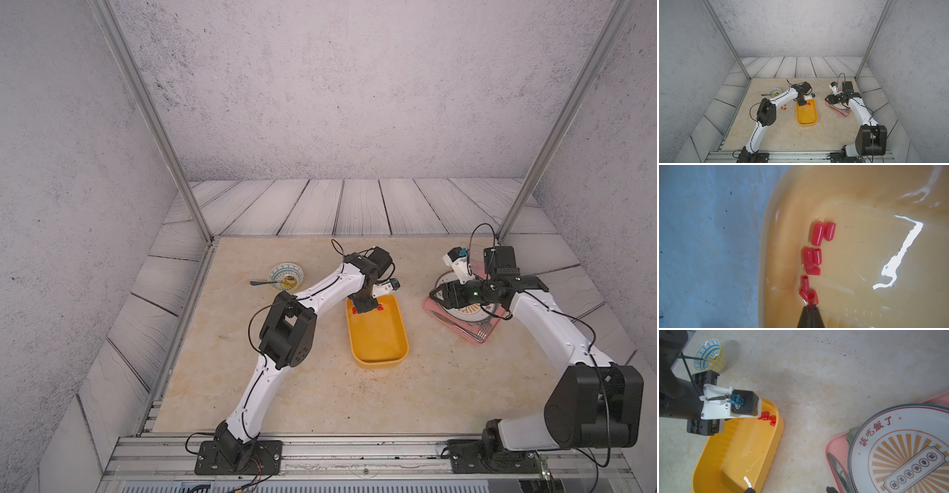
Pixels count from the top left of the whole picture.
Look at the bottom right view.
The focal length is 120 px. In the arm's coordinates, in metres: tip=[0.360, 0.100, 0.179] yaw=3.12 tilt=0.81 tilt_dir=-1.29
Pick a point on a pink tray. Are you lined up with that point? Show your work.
Pink tray: pixel (835, 442)
Going straight down, the gripper lands at: (814, 472)
Gap right in the picture ≈ 0.048 m
Gap up in the picture ≈ 0.058 m
Picture right, in the arm's axes = (cos(yaw), sin(yaw)) = (cos(3.12), sin(3.12)) = (-1.000, 0.022)
Picture up, in the arm's axes = (-sin(yaw), cos(yaw)) = (-0.022, -1.000)
Move = gap right × picture right + gap up × picture up = 0.048 × (-1.000, 0.022) + 0.058 × (-0.022, -1.000) = (-0.049, -0.057) m
Target = tip + move = (0.360, 0.100) + (-0.049, -0.057) = (0.311, 0.043) m
Length of the move = √((-0.049)² + (-0.057)²) = 0.075 m
Lined up (within 0.02 m)? 0.075 ≥ 0.02, so no
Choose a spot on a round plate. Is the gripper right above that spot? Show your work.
Round plate: pixel (895, 421)
Going straight down, the gripper lands at: (814, 472)
Gap right in the picture ≈ 0.150 m
Gap up in the picture ≈ 0.086 m
Picture right, in the arm's axes = (cos(yaw), sin(yaw)) = (cos(3.12), sin(3.12)) = (-1.000, 0.022)
Picture up, in the arm's axes = (-sin(yaw), cos(yaw)) = (-0.022, -1.000)
Move = gap right × picture right + gap up × picture up = 0.150 × (-1.000, 0.022) + 0.086 × (-0.022, -1.000) = (-0.152, -0.083) m
Target = tip + move = (0.360, 0.100) + (-0.152, -0.083) = (0.208, 0.017) m
Length of the move = √((-0.152)² + (-0.083)²) = 0.173 m
Lined up (within 0.02 m)? 0.173 ≥ 0.02, so no
